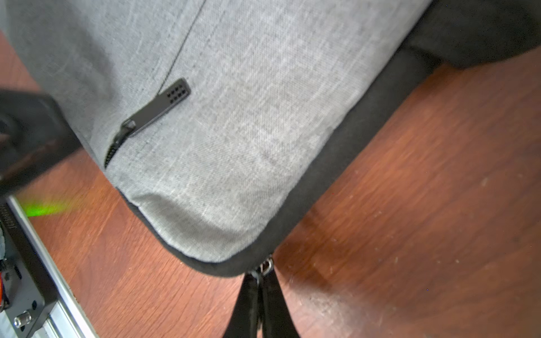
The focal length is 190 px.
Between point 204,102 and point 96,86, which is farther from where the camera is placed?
point 96,86

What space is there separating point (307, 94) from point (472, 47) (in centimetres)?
6.0

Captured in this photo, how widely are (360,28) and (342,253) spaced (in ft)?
0.298

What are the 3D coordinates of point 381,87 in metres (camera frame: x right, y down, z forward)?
(0.046, -0.030, 0.074)

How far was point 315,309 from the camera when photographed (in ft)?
0.331

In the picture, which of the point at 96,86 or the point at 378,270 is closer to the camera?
the point at 378,270

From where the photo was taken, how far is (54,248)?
0.584ft

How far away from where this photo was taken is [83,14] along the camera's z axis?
0.386 ft

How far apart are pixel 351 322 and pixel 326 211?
5.4 cm

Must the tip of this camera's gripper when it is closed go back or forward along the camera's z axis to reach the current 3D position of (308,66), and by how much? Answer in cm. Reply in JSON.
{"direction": "back", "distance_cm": 2.0}

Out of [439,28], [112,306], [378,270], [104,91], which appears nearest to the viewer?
[439,28]

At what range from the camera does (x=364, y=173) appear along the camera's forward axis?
0.289 feet

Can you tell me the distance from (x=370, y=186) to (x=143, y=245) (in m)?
0.156

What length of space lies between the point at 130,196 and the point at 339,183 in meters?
0.121

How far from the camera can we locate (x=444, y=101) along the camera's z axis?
0.077 meters

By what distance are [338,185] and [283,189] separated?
27 mm

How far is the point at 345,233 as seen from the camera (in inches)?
3.68

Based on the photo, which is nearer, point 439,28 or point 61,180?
point 439,28

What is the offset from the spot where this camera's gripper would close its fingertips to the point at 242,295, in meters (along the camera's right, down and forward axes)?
(-0.009, -0.005, -0.023)

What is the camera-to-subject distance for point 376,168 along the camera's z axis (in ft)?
0.284

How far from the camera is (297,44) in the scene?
0.075 metres

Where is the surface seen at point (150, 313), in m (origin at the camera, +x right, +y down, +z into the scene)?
(-0.087, 0.103, 0.143)

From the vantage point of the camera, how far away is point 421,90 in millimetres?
78

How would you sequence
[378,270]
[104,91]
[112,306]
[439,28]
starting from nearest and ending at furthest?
1. [439,28]
2. [378,270]
3. [104,91]
4. [112,306]

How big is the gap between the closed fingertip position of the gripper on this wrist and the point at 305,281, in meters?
0.023

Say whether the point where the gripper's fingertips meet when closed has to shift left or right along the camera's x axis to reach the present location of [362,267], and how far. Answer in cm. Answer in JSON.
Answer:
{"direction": "right", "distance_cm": 4.7}

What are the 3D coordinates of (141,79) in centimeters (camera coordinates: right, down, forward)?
(-6.9, -4.6, 10.5)
